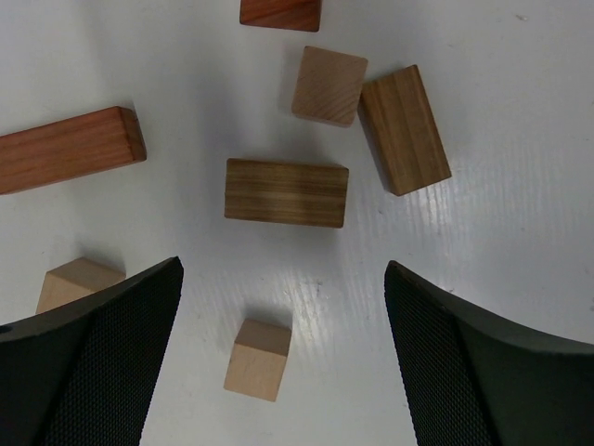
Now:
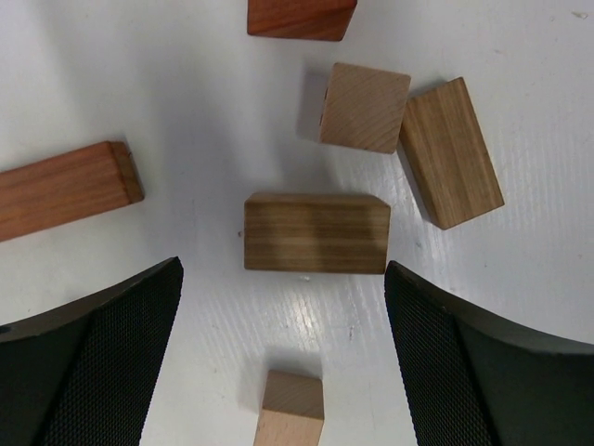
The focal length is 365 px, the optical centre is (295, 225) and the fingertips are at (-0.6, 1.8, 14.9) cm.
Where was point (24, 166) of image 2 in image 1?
[47, 125]
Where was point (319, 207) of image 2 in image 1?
[289, 167]
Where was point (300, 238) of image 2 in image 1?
[271, 193]
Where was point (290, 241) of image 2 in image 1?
[264, 194]
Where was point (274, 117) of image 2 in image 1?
[259, 92]
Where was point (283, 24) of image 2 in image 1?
[266, 14]
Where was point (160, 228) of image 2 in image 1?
[158, 184]
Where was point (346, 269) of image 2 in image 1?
[309, 222]
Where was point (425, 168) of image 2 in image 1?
[383, 141]
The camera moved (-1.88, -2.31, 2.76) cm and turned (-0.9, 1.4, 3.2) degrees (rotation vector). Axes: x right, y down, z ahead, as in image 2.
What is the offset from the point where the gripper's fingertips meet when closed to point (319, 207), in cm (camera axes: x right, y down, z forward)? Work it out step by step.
In image 1: (289, 167)
Lens distortion: small
With the camera's turn undone = (289, 167) rotated by (0.9, -1.4, -3.2) degrees = (277, 162)
Parallax in y = 162 - 207 = -45 px
Pixels from centre = 162 - 225 = -63 px
Depth = (focal length * move down - pixels from centre * move ahead) / parallax = (365 * (-2.31) - (-63) * 2.76) / (-45) = (-843.15 - (-173.88)) / (-45) = -669.27 / (-45) = 14.9 cm
Right of the camera = (x - centre x) * depth / focal length = (319 - 295) * 14.9 / 365 = 1.0 cm
Down from the camera = (y - centre y) * depth / focal length = (207 - 225) * 14.9 / 365 = -0.7 cm
From the fingertips = (right, down, depth) - fingertips = (1.0, -0.7, 14.9) - (-0.6, 1.8, 14.9) = (1.6, -2.5, 0.0) cm
Would the fingertips close on that exact spot? no
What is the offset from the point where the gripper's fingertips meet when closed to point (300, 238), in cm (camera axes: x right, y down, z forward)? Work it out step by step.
In image 1: (271, 193)
Lens distortion: small
With the camera's turn undone = (271, 193) rotated by (0.9, -1.4, -3.2) degrees = (260, 189)
Parallax in y = 189 - 238 = -49 px
Pixels from centre = 189 - 225 = -36 px
Depth = (focal length * move down - pixels from centre * move ahead) / parallax = (365 * (-2.31) - (-36) * 2.76) / (-49) = (-843.15 - (-99.36)) / (-49) = -743.79 / (-49) = 15.2 cm
Right of the camera = (x - centre x) * depth / focal length = (300 - 295) * 15.2 / 365 = 0.2 cm
Down from the camera = (y - centre y) * depth / focal length = (238 - 225) * 15.2 / 365 = 0.5 cm
From the fingertips = (right, down, depth) - fingertips = (0.2, 0.5, 15.2) - (-0.6, 1.8, 14.9) = (0.8, -1.3, 0.3) cm
Would the fingertips close on that exact spot? maybe
